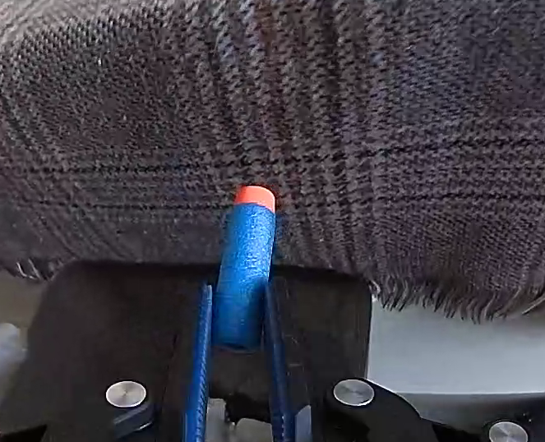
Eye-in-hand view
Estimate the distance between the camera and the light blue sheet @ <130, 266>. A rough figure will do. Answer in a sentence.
I don't see any light blue sheet in this image.
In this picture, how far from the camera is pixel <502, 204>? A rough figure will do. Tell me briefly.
0.16 meters, roughly.
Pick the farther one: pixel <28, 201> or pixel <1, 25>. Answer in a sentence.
Pixel <28, 201> is more distant.
